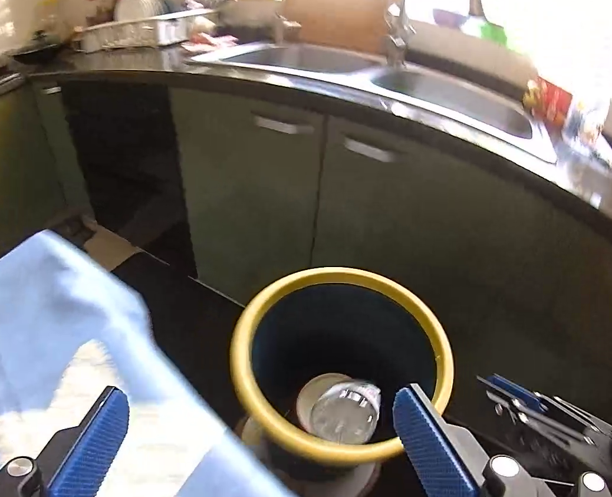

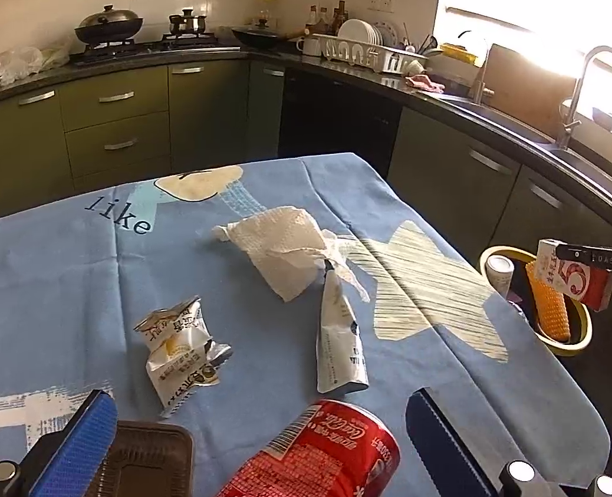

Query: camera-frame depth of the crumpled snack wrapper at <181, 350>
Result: About 22.9 cm
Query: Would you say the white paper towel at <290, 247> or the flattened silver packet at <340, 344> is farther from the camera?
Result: The white paper towel
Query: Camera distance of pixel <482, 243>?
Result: About 91.6 cm
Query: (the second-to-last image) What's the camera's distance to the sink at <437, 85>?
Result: About 82.3 cm
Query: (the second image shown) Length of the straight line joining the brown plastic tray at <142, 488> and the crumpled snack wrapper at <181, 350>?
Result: About 9.8 cm
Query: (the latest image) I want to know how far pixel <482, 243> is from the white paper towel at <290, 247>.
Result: About 77.8 cm
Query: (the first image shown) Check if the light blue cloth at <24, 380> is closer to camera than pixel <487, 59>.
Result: Yes
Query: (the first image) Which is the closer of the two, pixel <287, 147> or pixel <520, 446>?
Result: Pixel <520, 446>
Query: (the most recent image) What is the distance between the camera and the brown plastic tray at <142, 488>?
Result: About 16.5 cm
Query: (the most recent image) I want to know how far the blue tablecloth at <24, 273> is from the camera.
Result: About 28.5 cm
